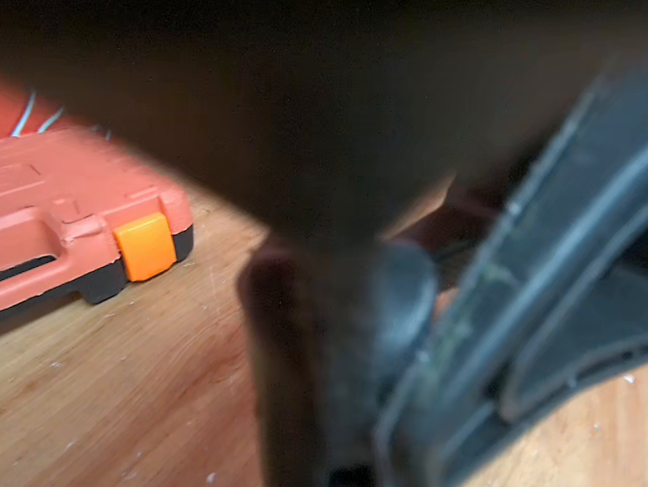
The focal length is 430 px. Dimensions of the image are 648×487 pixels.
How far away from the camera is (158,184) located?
336 millimetres

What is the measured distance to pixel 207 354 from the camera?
27.6 cm

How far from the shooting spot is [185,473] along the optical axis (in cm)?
21.3

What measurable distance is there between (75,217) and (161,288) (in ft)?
0.23

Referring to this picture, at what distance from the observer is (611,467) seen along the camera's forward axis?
0.21m

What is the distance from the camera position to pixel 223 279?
33.6 cm

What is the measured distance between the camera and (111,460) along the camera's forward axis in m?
0.22

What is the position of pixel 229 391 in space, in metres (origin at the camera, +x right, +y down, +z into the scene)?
(-0.053, 0.080, 0.252)

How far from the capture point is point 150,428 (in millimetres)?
234

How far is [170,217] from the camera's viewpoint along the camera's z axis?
1.071 ft

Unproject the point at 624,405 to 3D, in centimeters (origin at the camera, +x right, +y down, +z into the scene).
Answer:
(17.5, 8.8, 23.4)

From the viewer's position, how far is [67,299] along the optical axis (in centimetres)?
32.0

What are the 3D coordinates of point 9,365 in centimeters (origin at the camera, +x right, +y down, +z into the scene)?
(-18.5, 6.9, 27.2)

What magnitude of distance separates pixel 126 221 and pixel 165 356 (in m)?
0.09
